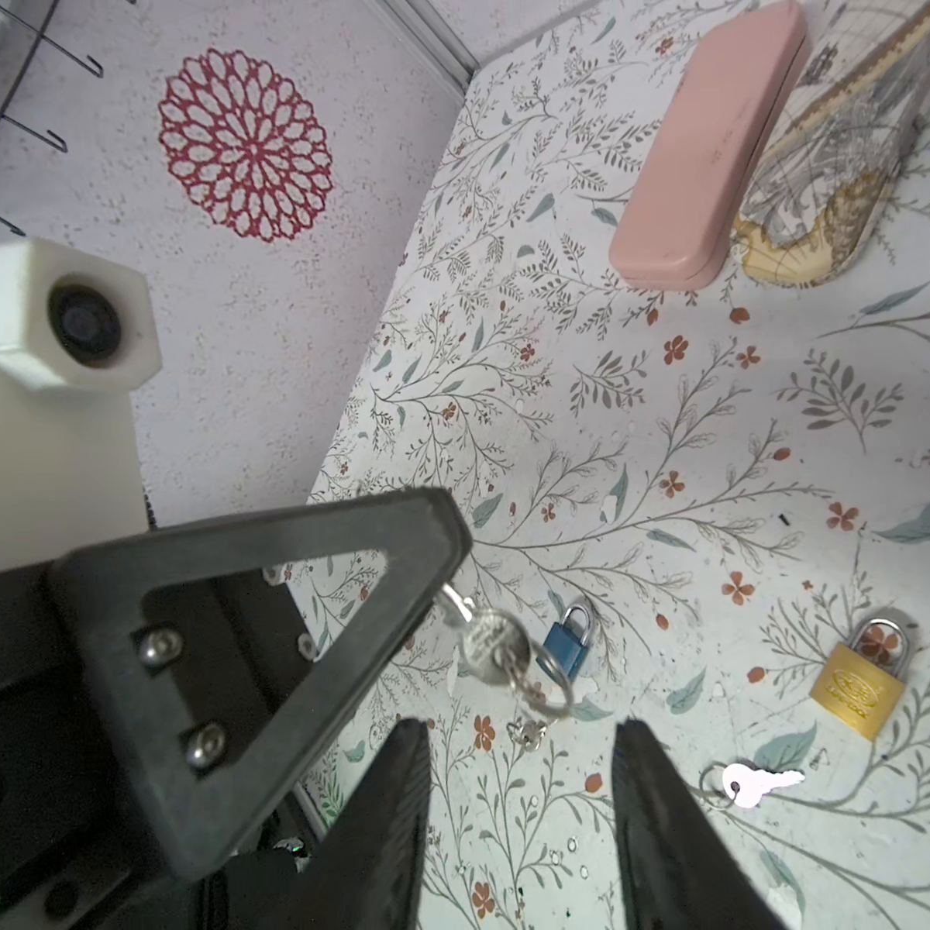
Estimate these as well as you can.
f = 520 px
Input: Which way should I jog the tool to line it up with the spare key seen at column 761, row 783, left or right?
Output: Right.
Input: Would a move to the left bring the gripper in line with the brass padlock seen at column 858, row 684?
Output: No.
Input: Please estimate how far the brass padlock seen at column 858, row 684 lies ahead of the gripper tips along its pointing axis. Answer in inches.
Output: About 3.1 inches.
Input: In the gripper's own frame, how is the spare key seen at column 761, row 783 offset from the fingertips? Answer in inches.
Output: 4.0 inches right, 5.0 inches down and 2.9 inches forward.
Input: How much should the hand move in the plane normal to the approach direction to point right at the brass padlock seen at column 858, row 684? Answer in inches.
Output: 5.2 inches right and 3.0 inches down.
